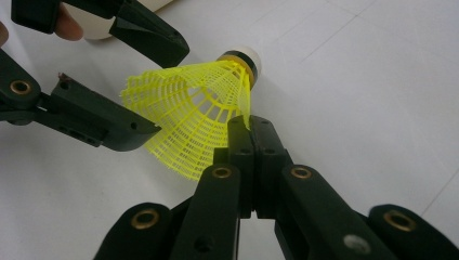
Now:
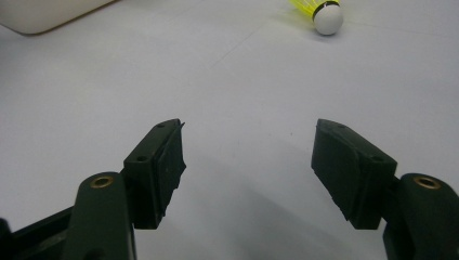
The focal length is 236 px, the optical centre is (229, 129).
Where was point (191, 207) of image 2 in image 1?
out of view
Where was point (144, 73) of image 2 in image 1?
hidden
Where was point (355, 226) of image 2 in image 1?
on the gripper
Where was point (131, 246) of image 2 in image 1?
on the gripper
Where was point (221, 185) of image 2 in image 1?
out of view
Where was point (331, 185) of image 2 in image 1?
on the gripper
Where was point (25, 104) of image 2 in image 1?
[93, 231]
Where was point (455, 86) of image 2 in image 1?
out of view
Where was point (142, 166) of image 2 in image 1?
on the gripper
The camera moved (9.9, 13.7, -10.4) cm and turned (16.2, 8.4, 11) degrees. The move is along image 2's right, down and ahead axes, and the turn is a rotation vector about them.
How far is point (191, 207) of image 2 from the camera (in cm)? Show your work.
Same point in image 1: out of view, so can't triangulate
Depth by eye ≈ 12.8 cm
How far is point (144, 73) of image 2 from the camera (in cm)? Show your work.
Same point in image 1: hidden, so can't triangulate
Depth by eye ≈ 22.5 cm
